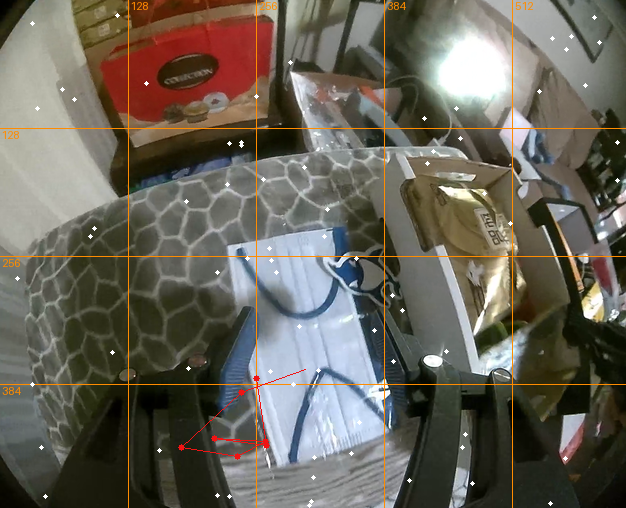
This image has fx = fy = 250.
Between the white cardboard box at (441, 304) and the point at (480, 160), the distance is forty-four centimetres.
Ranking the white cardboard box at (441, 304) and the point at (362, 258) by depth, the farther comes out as the point at (362, 258).
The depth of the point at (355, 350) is seventeen centimetres.
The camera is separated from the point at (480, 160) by forty-one centimetres.
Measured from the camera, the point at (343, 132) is fifty-one centimetres away.
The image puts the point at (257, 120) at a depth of fifty-one centimetres.
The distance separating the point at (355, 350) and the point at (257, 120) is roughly fifty-three centimetres.
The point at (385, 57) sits sixty-seven centimetres from the camera.
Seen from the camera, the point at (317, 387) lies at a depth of sixteen centimetres.
